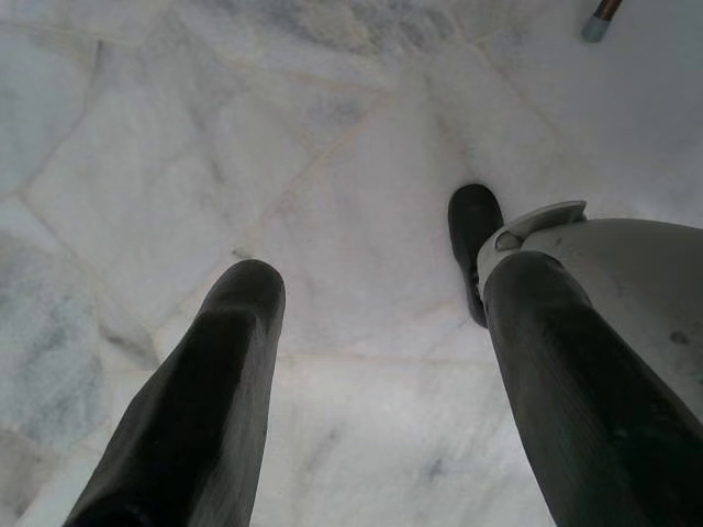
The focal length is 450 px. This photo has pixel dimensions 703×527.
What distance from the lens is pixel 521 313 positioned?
8.4 cm

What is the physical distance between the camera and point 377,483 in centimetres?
65.1

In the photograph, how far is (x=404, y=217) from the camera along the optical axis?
60.4 centimetres

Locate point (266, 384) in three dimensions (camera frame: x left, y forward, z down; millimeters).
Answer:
(17, 87, 24)

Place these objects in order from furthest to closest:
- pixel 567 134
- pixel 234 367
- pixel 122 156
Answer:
pixel 122 156 → pixel 567 134 → pixel 234 367

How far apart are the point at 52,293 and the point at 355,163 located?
508mm

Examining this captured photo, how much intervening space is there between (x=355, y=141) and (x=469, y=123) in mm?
151

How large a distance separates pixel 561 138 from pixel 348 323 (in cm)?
37.0

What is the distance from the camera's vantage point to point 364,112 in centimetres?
59.9

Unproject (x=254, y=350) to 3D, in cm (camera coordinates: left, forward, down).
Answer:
(1.7, 7.5, 1.5)

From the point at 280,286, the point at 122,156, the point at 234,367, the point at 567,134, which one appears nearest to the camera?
the point at 234,367

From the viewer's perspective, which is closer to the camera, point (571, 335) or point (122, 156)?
point (571, 335)

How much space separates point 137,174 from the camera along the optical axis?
646mm

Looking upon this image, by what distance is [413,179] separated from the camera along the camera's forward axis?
59.7 centimetres

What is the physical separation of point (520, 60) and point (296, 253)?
0.386m

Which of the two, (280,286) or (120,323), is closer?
(280,286)

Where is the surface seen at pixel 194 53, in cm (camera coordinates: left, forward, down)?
(22.3, 62.1, -29.2)

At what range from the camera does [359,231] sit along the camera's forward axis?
61.3 centimetres

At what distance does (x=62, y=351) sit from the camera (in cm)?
69.2

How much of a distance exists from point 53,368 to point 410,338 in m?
0.557

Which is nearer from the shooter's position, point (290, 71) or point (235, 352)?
point (235, 352)

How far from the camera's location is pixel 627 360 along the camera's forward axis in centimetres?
6.5

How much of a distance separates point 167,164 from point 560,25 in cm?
55.4
